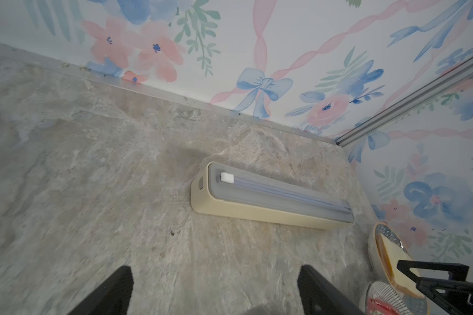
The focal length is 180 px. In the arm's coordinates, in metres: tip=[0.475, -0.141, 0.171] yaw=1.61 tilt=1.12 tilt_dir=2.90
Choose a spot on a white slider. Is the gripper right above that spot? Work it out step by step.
White slider: at (227, 177)
Spot straight below the gripper: (150, 285)
Error right in the picture ≈ 0.062 m
Error up in the picture ≈ 0.112 m
Picture right, in the arm's axes = (cos(yaw), sin(yaw)) = (cos(1.61), sin(1.61)) = (-0.039, 0.999)
Picture up, in the arm's axes = (-sin(yaw), cos(yaw)) = (-0.999, -0.039)
Move = error right · picture right + error up · picture up = 0.062 · (-0.039, 0.999) + 0.112 · (-0.999, -0.039) = (-0.114, 0.058) m
New position = tip + move = (0.475, -0.141) + (-0.114, 0.058) = (0.361, -0.083) m
Distance to move = √((-0.114)² + 0.058²) = 0.128 m
Lined up (within 0.02 m)? 0.128 ≥ 0.02, so no
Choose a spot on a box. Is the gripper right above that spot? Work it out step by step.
Box: at (267, 197)
Spot straight below the gripper: (150, 285)
Error right in the picture ≈ 0.142 m
Error up in the picture ≈ 0.107 m
Picture right, in the arm's axes = (cos(yaw), sin(yaw)) = (cos(1.61), sin(1.61)) = (-0.039, 0.999)
Picture up, in the arm's axes = (-sin(yaw), cos(yaw)) = (-0.999, -0.039)
Move = error right · picture right + error up · picture up = 0.142 · (-0.039, 0.999) + 0.107 · (-0.999, -0.039) = (-0.112, 0.138) m
New position = tip + move = (0.475, -0.141) + (-0.112, 0.138) = (0.363, -0.003) m
Distance to move = √((-0.112)² + 0.138²) = 0.178 m
Lined up (within 0.02 m)? 0.178 ≥ 0.02, so no
